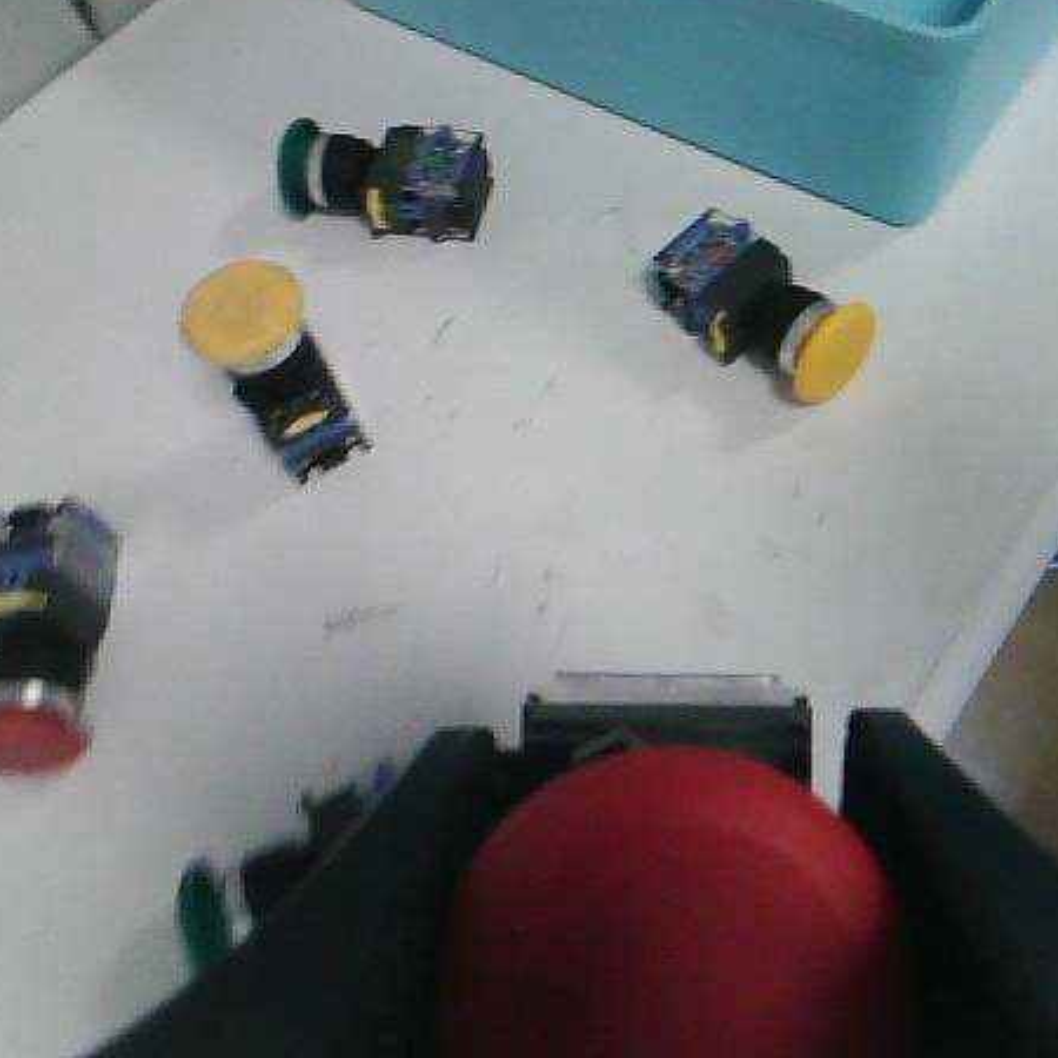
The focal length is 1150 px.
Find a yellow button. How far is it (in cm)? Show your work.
Pixel: (240, 316)
Endpoints: (184, 312), (302, 312)
Apparent size = 302 - 184 = 118 px
Real size ≈ 3.5 cm
Depth = focal length × real size / apparent size = 1150 × 3.5 / 118 = 34.1 cm
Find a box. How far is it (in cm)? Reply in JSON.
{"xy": [847, 59], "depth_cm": 37.3}
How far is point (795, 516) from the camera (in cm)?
37.7
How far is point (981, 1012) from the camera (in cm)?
7.0
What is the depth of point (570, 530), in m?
0.38
